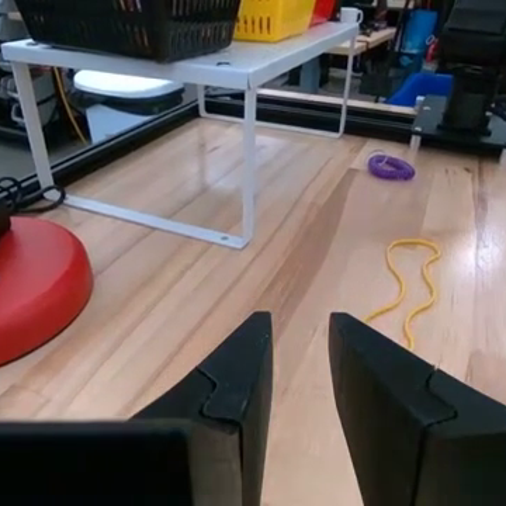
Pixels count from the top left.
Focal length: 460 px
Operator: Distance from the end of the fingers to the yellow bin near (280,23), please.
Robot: about 34.8cm
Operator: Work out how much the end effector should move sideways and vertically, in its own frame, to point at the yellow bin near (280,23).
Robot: right: 0.5cm and up: 11.0cm
